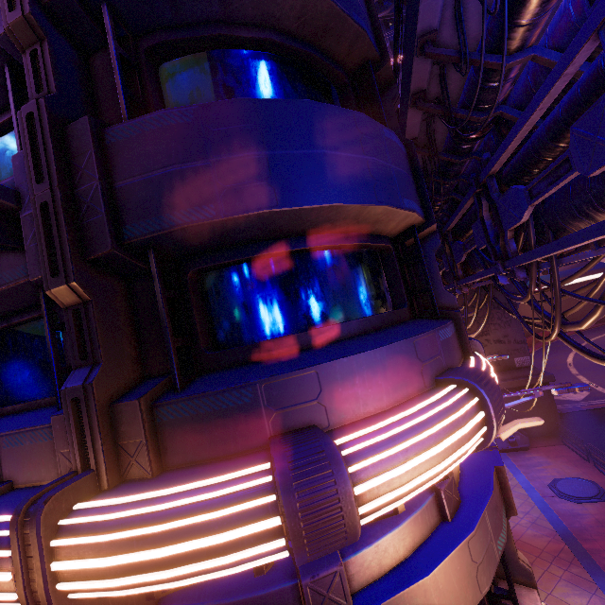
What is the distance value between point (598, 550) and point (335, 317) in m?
15.7

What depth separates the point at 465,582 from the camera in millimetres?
3326

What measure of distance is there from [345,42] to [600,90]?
3600 mm

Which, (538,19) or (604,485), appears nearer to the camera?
(538,19)

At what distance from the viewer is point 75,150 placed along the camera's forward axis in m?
3.22

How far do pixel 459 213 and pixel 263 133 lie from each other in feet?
27.4

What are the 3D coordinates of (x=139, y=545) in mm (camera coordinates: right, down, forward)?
(-1206, 1800, 2236)

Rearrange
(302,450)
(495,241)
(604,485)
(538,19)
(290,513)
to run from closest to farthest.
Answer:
(290,513) → (302,450) → (538,19) → (495,241) → (604,485)

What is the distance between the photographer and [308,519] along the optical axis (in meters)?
2.21

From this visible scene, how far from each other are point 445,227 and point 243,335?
10.5 meters

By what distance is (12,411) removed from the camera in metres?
4.32

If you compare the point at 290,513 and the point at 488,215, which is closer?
the point at 290,513

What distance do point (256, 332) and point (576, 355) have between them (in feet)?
158

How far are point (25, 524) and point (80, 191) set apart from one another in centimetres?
304

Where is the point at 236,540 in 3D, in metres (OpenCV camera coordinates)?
(-0.48, 1.75, 2.23)

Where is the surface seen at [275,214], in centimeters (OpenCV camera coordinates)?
(-29, -96, 329)

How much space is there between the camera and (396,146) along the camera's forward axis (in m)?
4.54

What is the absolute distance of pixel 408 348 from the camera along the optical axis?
3594 millimetres

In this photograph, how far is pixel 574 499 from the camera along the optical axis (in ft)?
45.6

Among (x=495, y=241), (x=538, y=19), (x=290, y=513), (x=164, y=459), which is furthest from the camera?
(x=495, y=241)

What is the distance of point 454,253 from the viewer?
11.5 metres

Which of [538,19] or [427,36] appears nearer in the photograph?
[538,19]

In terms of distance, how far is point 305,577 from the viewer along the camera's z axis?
9.65ft
